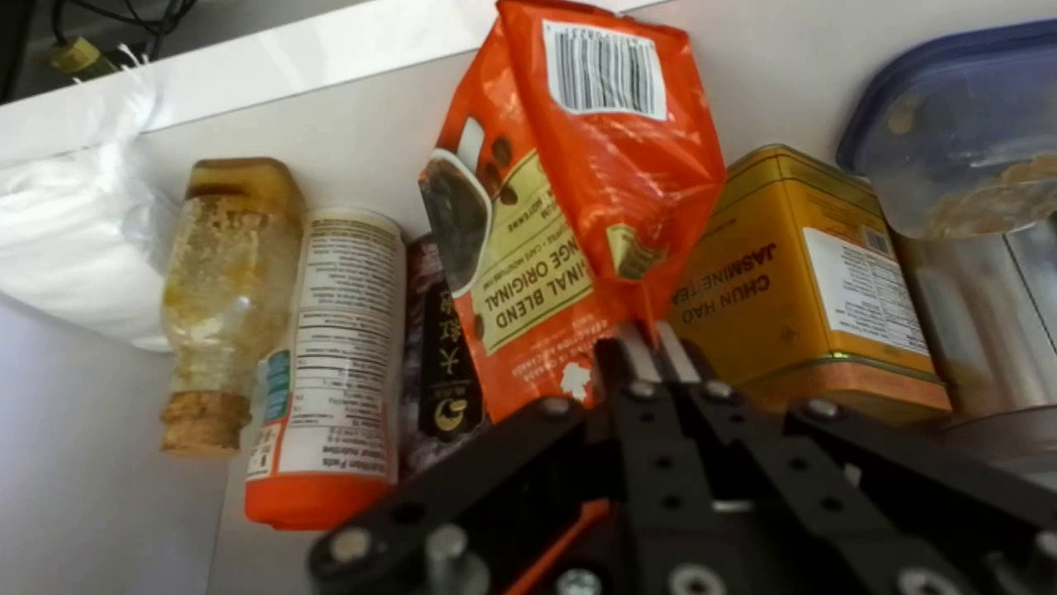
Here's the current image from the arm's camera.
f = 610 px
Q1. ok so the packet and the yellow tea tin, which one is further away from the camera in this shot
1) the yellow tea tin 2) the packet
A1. 1

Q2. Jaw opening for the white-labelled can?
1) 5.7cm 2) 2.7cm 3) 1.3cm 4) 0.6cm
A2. 1

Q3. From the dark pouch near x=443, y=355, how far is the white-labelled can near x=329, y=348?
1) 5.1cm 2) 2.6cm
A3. 1

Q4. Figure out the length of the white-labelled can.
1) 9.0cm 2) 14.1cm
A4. 2

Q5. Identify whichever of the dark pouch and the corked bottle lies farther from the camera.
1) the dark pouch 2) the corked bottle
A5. 1

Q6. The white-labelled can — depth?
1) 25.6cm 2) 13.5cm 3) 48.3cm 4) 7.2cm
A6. 1

